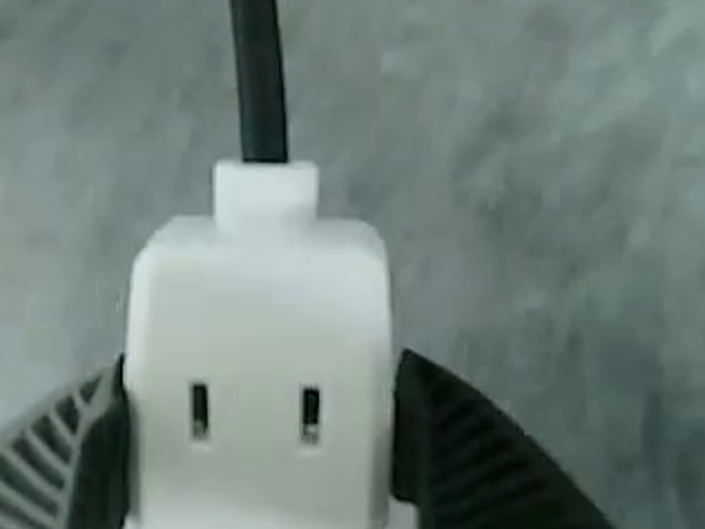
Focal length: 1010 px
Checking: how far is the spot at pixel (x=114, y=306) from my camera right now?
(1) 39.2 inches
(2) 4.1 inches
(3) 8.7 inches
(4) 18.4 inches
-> (3) 8.7 inches
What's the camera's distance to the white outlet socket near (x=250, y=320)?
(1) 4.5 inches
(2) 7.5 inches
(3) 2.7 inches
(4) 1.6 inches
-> (1) 4.5 inches
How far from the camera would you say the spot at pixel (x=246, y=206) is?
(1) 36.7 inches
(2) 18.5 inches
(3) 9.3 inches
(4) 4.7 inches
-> (4) 4.7 inches
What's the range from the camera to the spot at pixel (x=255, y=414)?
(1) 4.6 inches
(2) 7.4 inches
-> (1) 4.6 inches
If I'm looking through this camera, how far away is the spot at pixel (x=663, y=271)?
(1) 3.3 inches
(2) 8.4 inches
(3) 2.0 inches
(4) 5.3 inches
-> (2) 8.4 inches
